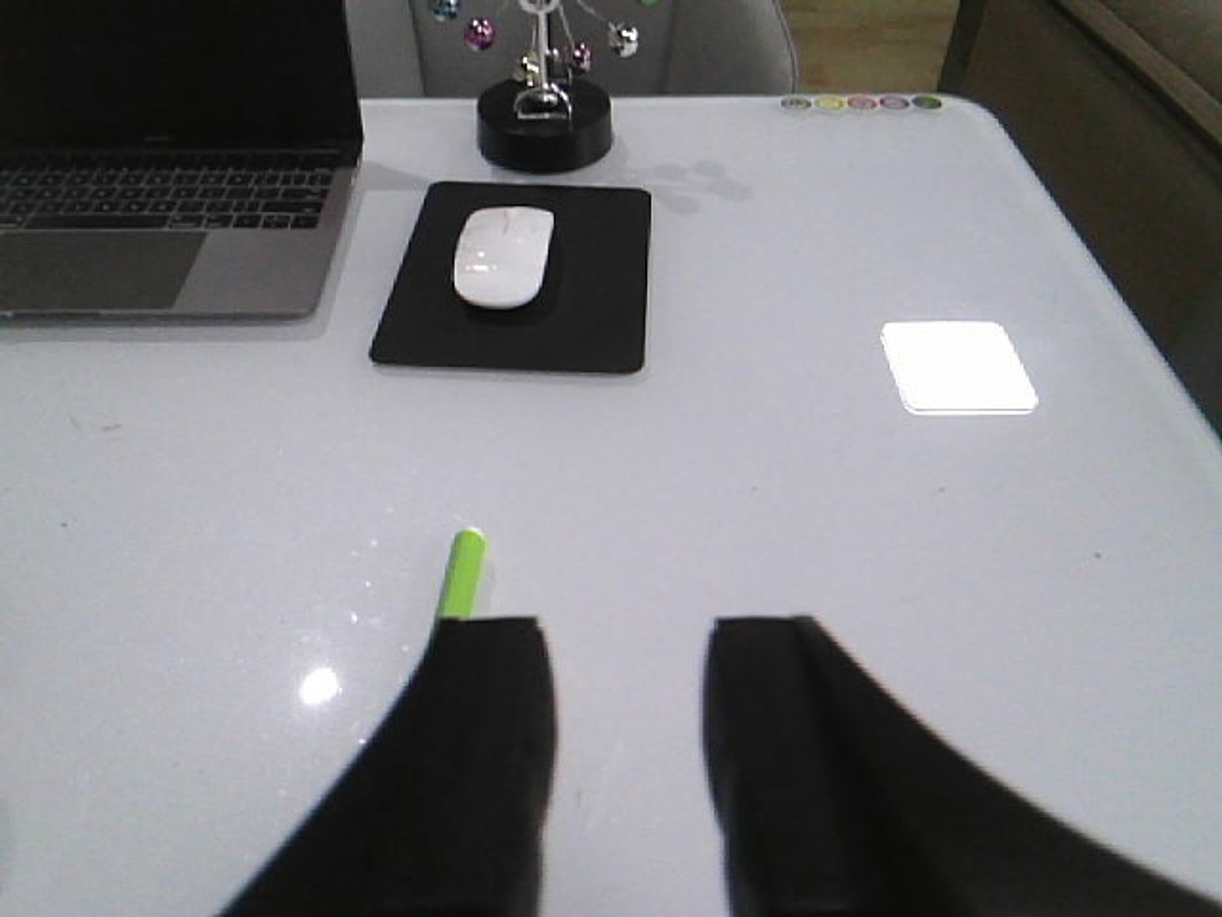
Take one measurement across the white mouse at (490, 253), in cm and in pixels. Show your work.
True size ≈ 5.7 cm
Endpoints: (457, 248), (544, 263)
Apparent size = √((544 − 457)² + (263 − 248)²) = 88 px
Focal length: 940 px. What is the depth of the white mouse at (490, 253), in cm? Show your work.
Depth = focal length × true size ÷ apparent size = 940 × 5.7 ÷ 88 = 60.9 cm
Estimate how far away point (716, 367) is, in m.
0.56
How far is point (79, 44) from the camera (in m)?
0.68
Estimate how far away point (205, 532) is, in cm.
46.8
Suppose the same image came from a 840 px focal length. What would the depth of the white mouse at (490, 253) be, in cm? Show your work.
Depth = focal length × true size ÷ apparent size = 840 × 5.7 ÷ 88 = 54.4 cm
